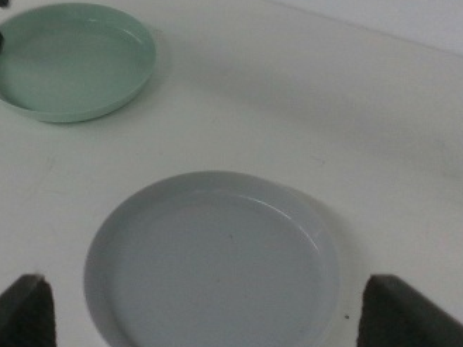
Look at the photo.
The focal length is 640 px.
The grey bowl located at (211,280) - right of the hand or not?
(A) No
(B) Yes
(B) Yes
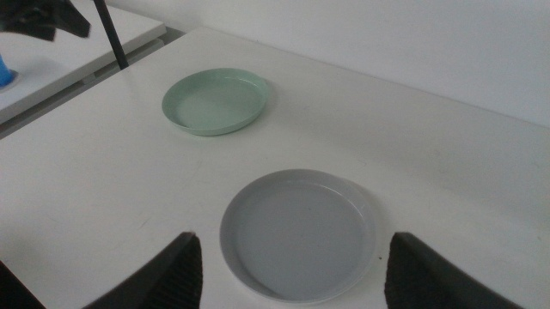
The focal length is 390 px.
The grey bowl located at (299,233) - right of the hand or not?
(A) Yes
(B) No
(A) Yes
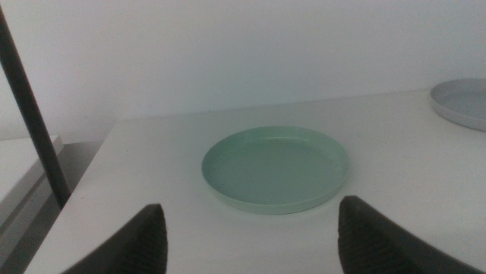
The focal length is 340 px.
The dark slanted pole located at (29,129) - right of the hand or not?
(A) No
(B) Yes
(A) No
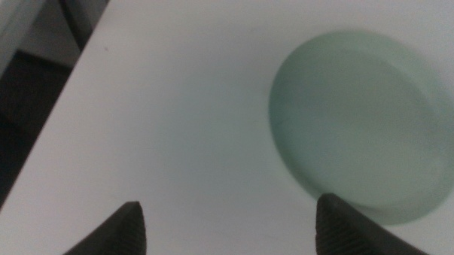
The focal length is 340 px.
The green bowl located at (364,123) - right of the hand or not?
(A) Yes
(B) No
(A) Yes
